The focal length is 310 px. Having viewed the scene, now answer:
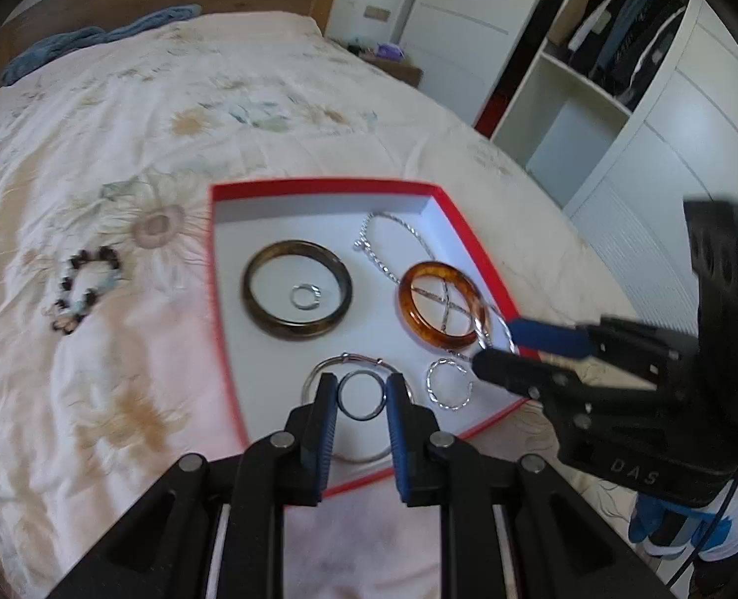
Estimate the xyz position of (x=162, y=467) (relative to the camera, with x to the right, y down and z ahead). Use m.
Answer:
(-0.116, 0.095, 0.123)

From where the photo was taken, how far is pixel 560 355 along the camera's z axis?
0.491 ft

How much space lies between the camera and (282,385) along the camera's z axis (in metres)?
0.170

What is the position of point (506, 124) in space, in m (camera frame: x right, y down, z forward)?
(0.676, -0.859, 1.203)

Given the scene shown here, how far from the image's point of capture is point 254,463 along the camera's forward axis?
66 millimetres

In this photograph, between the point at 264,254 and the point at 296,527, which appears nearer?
the point at 296,527

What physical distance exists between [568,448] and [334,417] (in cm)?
8.6

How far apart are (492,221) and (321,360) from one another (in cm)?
24.7

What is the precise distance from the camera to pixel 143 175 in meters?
0.223

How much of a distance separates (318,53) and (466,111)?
875 mm

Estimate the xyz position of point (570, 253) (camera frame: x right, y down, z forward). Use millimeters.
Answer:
(268, -62, 338)

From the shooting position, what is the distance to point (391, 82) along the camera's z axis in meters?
0.599

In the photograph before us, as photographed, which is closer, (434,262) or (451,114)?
(434,262)

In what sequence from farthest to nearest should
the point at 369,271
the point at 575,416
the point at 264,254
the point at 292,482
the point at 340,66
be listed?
the point at 340,66, the point at 369,271, the point at 264,254, the point at 575,416, the point at 292,482

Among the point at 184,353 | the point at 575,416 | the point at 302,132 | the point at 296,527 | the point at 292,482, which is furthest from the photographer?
the point at 302,132

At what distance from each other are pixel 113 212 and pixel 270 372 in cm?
20.8

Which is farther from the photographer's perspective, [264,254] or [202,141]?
[202,141]

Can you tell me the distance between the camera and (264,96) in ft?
1.246

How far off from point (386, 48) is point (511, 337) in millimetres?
1777

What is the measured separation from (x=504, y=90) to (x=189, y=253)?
1.524 m

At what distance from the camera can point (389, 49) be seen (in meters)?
1.256

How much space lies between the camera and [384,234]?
264 mm

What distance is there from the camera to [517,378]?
122mm
